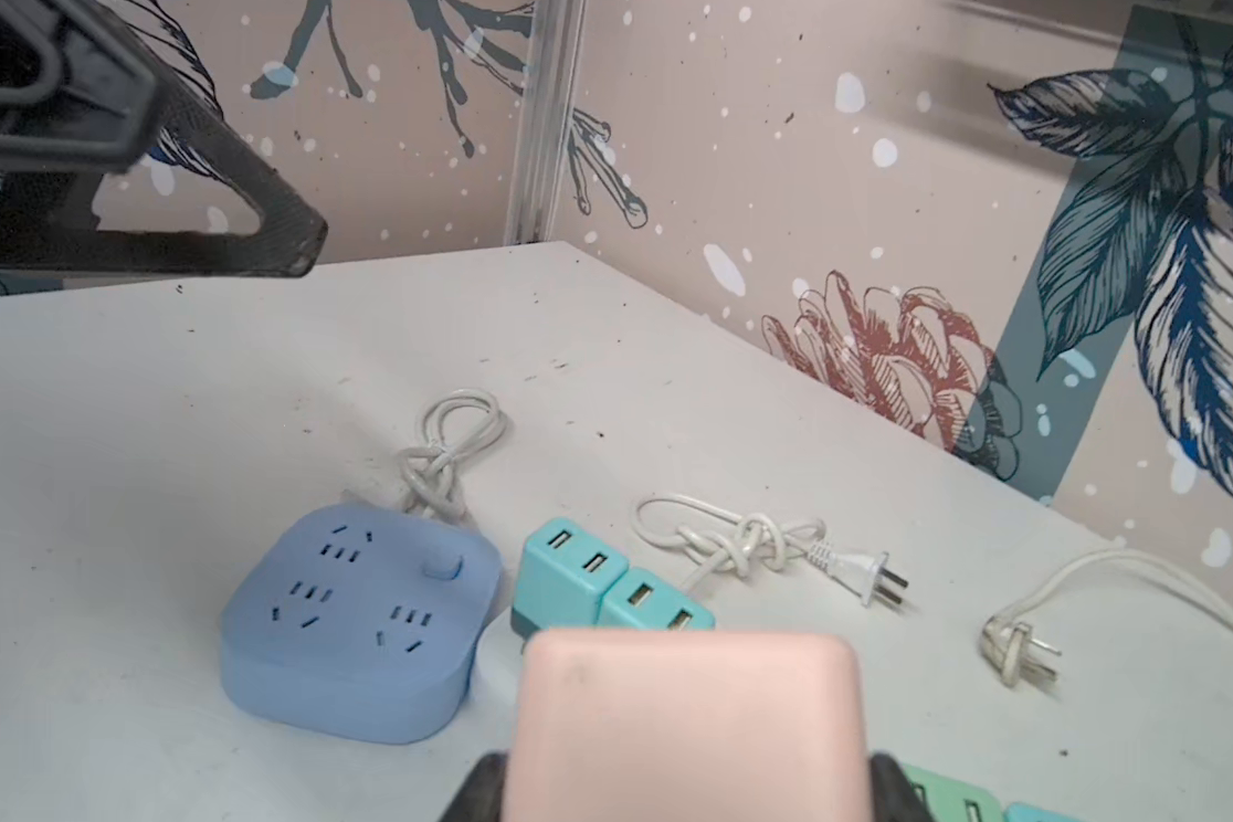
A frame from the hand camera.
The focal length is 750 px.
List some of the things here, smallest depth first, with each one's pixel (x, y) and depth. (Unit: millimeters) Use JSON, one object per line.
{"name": "teal power strip", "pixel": [568, 576], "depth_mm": 291}
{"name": "blue power strip", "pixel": [360, 622], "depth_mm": 303}

